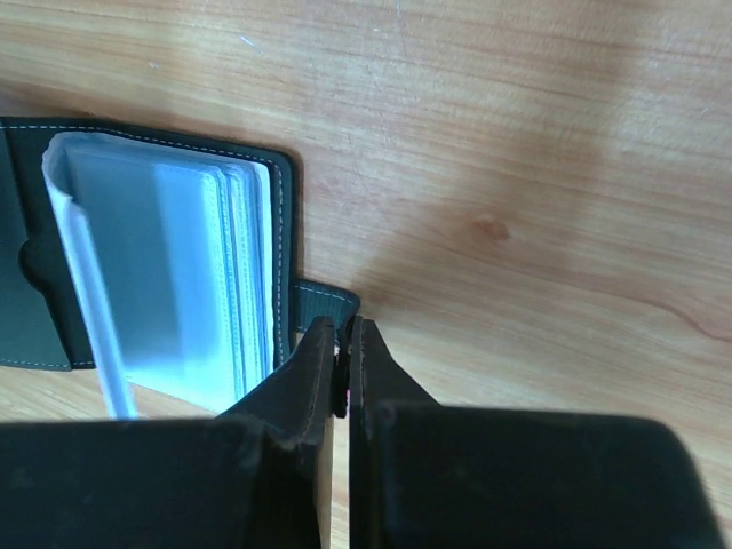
The point at <675, 93> is how far from the camera? Use centimeters. 10.4
Check whether the distance from the camera to the point at <677, 335> is below 21 cm. (Y/N) Y.
Checking: how far is the point at <677, 335> from the point at <675, 93>? Use centimeters. 6.0
